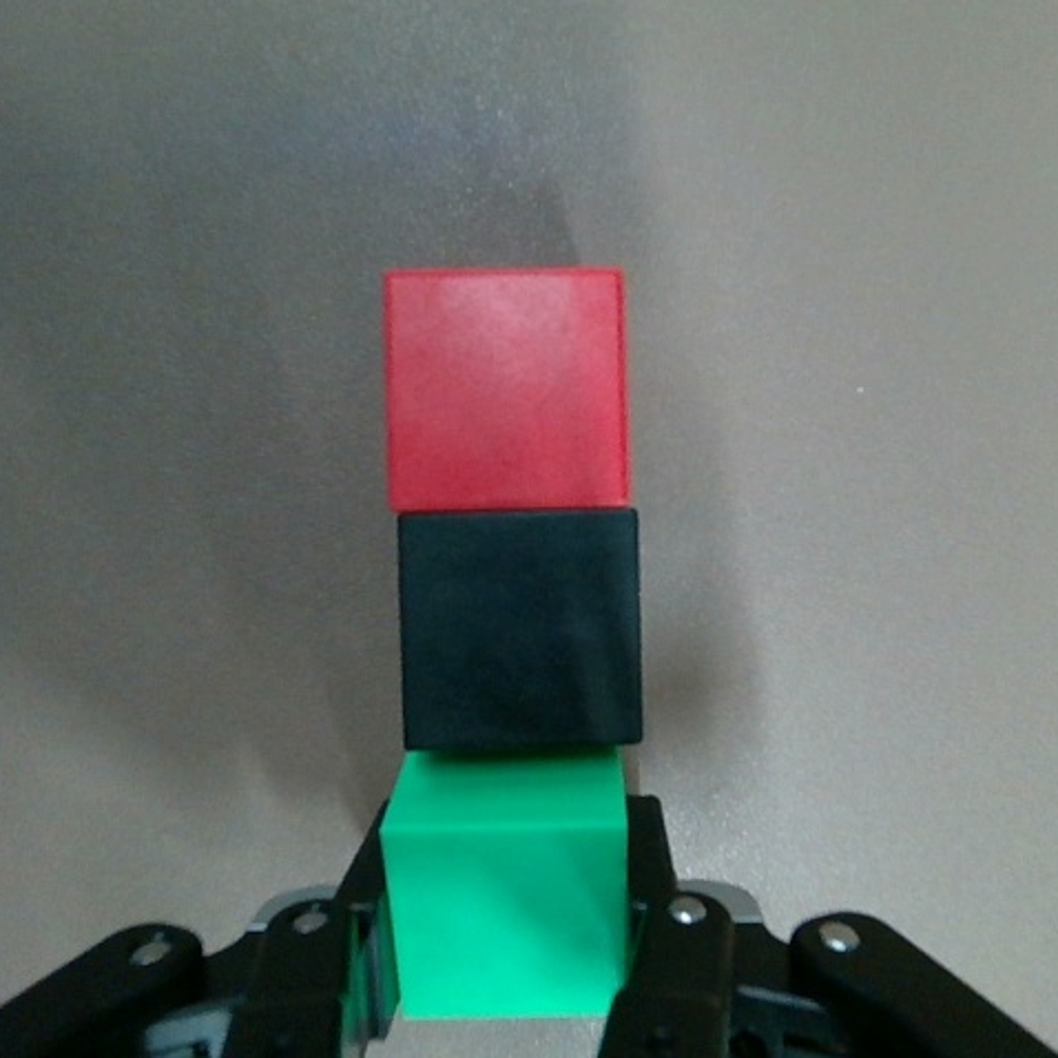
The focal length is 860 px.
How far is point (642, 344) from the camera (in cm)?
16.2
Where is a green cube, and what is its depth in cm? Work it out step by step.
Position in the image: (505, 846)
Edge pixels: (389, 887), (626, 882)
Span in the image = sqrt((626 - 389)^2 + (887 - 882)^2) = 237 px
True span: about 3.3 cm
Distance from the camera = focal length * true span / span in the image = 860 * 3.3 / 237 = 12.0 cm
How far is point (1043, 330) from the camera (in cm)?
16.8
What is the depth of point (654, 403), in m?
0.162
